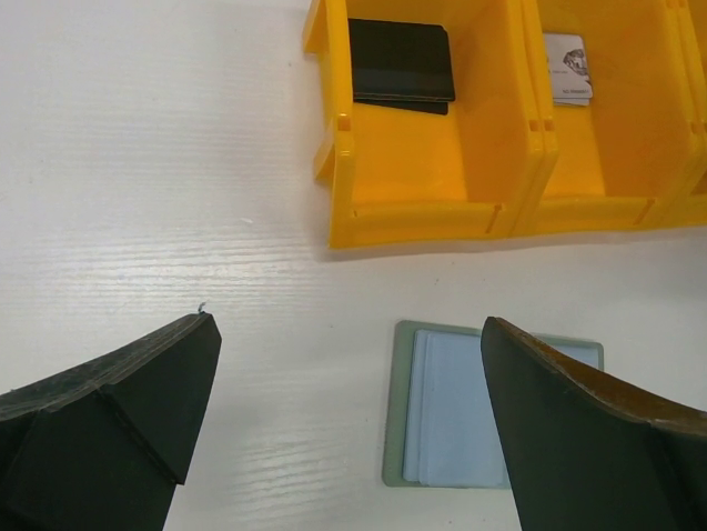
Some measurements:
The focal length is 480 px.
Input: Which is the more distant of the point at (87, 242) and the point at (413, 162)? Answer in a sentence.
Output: In this photo, of the point at (87, 242) and the point at (413, 162), the more distant one is the point at (413, 162).
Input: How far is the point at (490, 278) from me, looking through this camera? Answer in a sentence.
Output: The z-distance from the camera to the point at (490, 278) is 0.340 m.
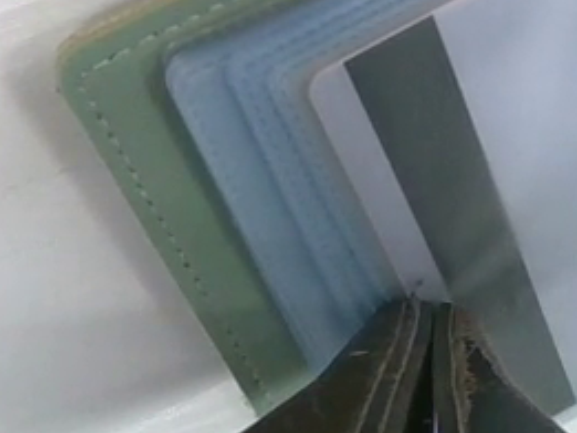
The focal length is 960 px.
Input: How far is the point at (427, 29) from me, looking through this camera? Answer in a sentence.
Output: The z-distance from the camera to the point at (427, 29) is 0.125 m.
